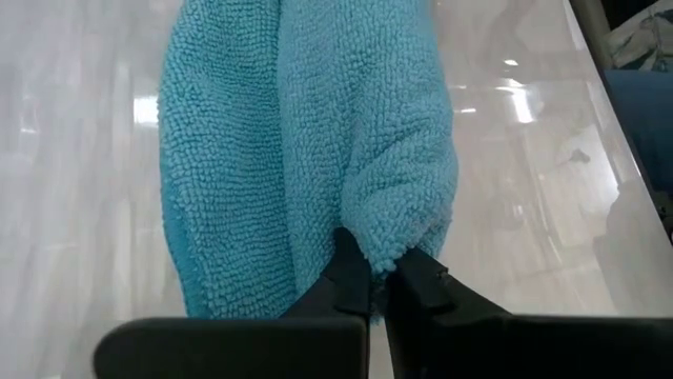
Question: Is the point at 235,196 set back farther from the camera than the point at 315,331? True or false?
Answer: true

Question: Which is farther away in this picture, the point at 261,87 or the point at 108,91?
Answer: the point at 261,87

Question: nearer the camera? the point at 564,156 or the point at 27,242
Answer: the point at 27,242

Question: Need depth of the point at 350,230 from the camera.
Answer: 10.3 cm

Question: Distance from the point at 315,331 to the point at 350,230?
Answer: 6.8 cm

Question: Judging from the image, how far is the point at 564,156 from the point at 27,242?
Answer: 21.0 cm

